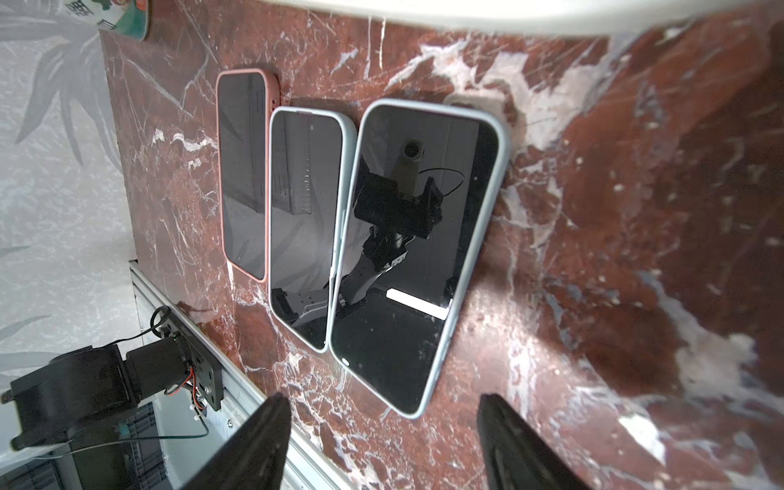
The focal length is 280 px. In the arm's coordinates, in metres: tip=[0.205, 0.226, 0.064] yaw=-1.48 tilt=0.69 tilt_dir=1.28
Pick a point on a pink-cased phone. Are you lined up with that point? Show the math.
Pink-cased phone: at (270, 82)
Going straight down, the gripper lands at: (445, 342)
Offset right in the picture ≈ -0.136 m
Offset up in the picture ≈ 0.130 m
Picture right, in the arm's axes = (cos(yaw), sin(yaw)) = (cos(-1.48), sin(-1.48)) = (0.091, -0.996)
Picture up, in the arm's axes = (-sin(yaw), cos(yaw)) = (0.996, 0.091)
Move = offset right × picture right + offset up × picture up = -0.136 × (0.091, -0.996) + 0.130 × (0.996, 0.091) = (0.117, 0.147) m
Target = tip + move = (0.205, 0.226) + (0.117, 0.147) = (0.322, 0.373) m
Length of the move = √(0.117² + 0.147²) = 0.188 m
Lined up (within 0.02 m)? 0.188 ≥ 0.02, so no
